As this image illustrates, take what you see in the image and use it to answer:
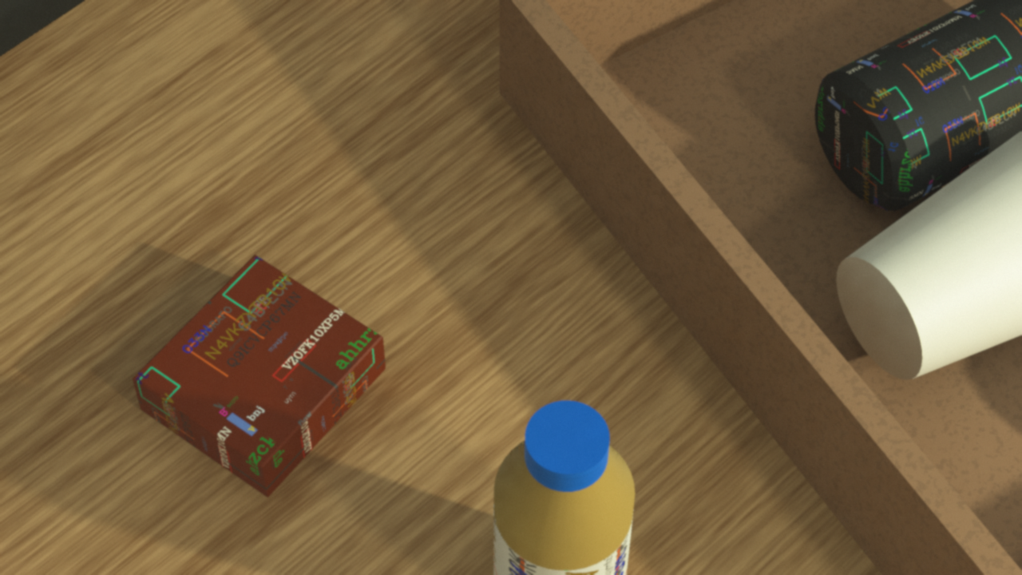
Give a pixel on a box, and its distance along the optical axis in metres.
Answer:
(260,374), 0.894 metres

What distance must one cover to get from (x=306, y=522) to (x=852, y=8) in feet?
1.226

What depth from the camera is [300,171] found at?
98.7cm

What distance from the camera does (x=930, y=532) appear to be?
81.6cm

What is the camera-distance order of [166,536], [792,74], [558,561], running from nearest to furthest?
[558,561] < [166,536] < [792,74]

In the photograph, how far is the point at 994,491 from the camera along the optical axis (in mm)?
893

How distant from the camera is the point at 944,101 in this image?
92.7 cm

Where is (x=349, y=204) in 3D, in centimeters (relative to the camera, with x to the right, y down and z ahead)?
(-7.3, -3.8, 97.6)

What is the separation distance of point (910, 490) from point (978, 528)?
0.029 m

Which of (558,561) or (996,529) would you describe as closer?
(558,561)

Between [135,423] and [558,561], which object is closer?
[558,561]

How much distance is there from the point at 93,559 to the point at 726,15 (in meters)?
0.399

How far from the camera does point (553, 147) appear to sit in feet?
3.224

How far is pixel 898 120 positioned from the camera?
92.0cm

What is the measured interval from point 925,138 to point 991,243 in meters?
0.070

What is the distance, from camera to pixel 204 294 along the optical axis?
0.949m

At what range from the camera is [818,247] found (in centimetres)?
96.1

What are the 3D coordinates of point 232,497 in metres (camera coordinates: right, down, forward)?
(-0.116, 0.087, 0.893)
